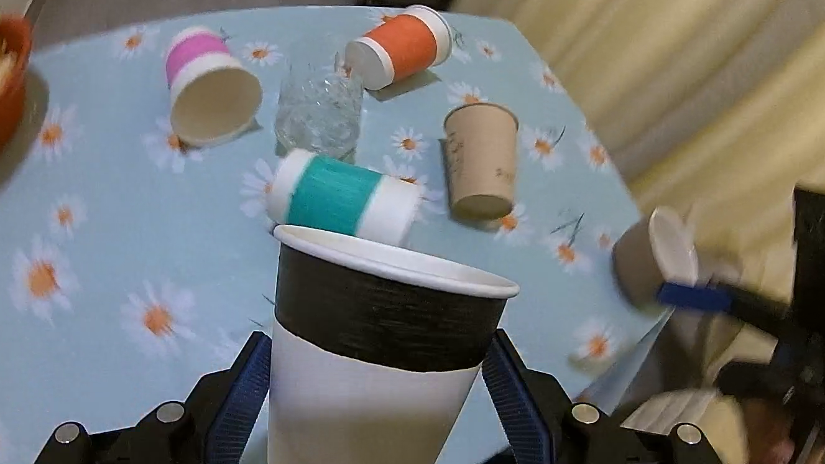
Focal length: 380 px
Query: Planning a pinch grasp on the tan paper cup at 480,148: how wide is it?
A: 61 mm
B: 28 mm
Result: A: 61 mm
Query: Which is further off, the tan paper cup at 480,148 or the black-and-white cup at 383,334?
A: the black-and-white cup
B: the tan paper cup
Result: B: the tan paper cup
